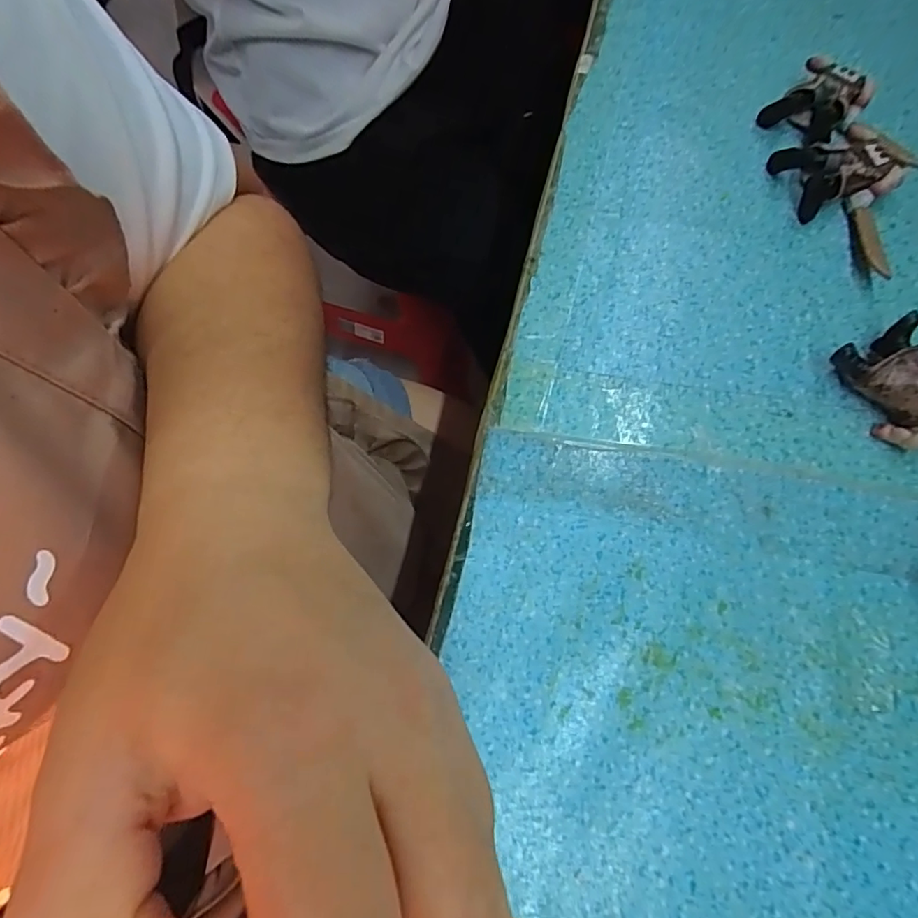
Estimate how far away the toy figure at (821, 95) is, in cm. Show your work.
Opposite edges: (827, 58), (761, 129)
Actual span ≈ 5.0 cm
Span in the image = √((827 - 761)² + (129 - 58)²) = 97 px
Focal length ≈ 550 px
Distance = focal length × actual span / span in the image = 550 × 5.0 / 97 = 28.4 cm
